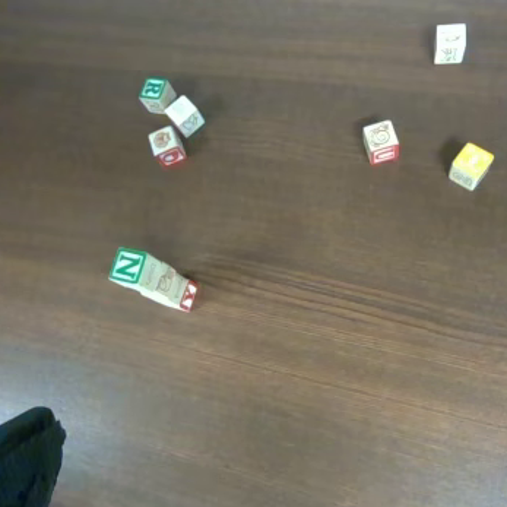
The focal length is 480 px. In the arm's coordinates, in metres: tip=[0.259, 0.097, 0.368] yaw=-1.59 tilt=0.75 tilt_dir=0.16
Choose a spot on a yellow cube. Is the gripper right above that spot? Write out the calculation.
Yellow cube: pixel (474, 159)
Going straight down, the gripper lands at: (353, 418)
Gap right in the picture ≈ 0.130 m
Gap up in the picture ≈ 0.247 m
Picture right, in the arm's axes = (cos(yaw), sin(yaw)) = (cos(-1.59), sin(-1.59)) = (-0.019, -1.000)
Picture up, in the arm's axes = (-sin(yaw), cos(yaw)) = (1.000, -0.019)
Move = gap right × picture right + gap up × picture up = 0.130 × (-0.019, -1.000) + 0.247 × (1.000, -0.019) = (0.245, -0.135) m
New position = tip + move = (0.259, 0.097) + (0.245, -0.135) = (0.504, -0.038) m
Distance to move = √(0.245² + (-0.135)²) = 0.280 m
Lined up (within 0.02 m)? 0.280 ≥ 0.02, so no
